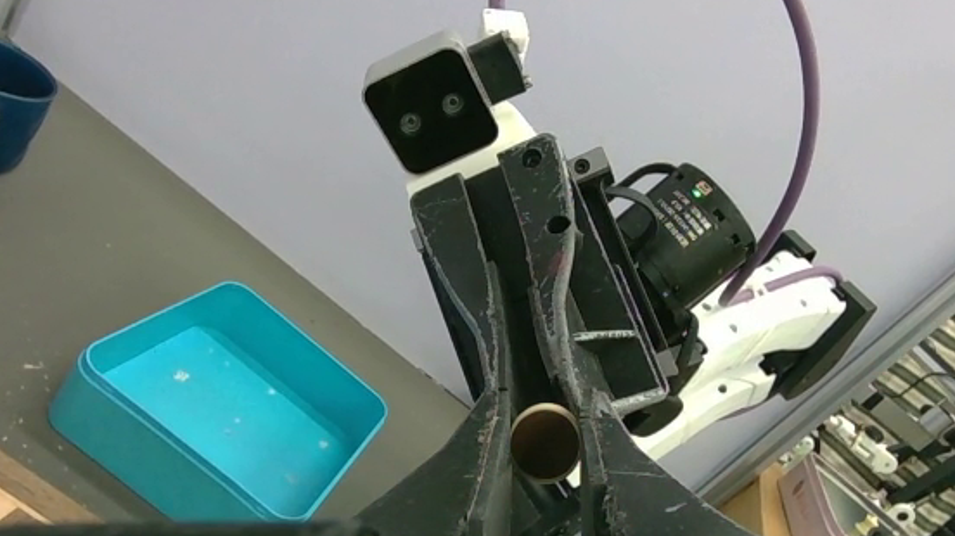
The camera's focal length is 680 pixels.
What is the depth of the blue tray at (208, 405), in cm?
51.8
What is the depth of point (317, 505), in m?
0.502
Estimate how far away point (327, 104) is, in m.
0.758
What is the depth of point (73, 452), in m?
0.442
